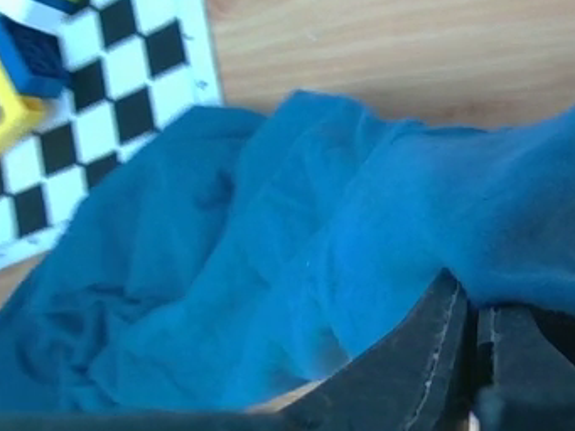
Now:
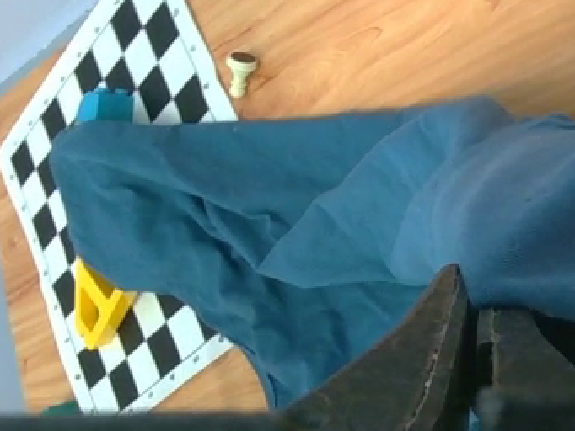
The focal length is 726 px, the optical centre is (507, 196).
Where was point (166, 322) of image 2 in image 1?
[43, 180]
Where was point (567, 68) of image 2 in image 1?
out of view
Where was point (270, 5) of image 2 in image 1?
out of view
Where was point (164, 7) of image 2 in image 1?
out of view
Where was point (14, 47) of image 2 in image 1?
out of view
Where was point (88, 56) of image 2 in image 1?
out of view
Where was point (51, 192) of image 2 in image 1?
out of view
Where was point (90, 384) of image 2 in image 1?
out of view
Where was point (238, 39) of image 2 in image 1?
out of view
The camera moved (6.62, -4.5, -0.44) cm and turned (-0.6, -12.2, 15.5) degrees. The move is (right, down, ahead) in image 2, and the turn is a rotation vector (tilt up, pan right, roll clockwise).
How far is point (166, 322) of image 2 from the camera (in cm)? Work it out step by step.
Same point in image 1: (43, 180)
Lens distortion: small
With the camera's turn undone = (43, 180) rotated by (0.6, 12.2, -15.5) degrees = (246, 267)
Shift in x = 246 − 166 = 80 px
Pixels from centre = 246 − 507 = -261 px
Depth = (focal length × move right − pixels from centre × move ahead) ÷ shift = (726 × 6.62 − (-261) × (-0.44)) ÷ 80 = (4806.12 − 114.84) ÷ 80 = 4691.28 ÷ 80 = 58.6 cm
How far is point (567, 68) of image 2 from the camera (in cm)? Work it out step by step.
Same point in image 1: out of view, so can't triangulate
Depth by eye ≈ 39.7 cm
